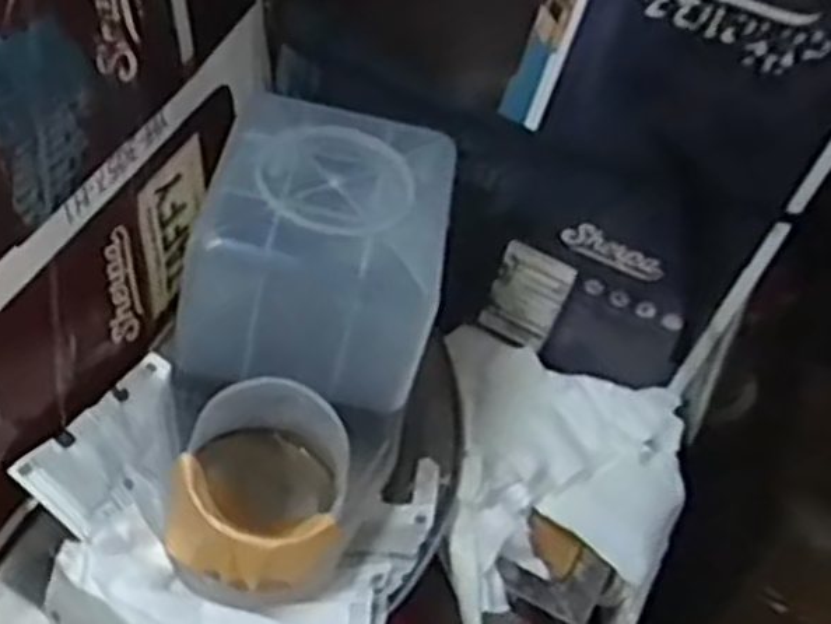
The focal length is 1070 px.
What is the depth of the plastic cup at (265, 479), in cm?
55.9
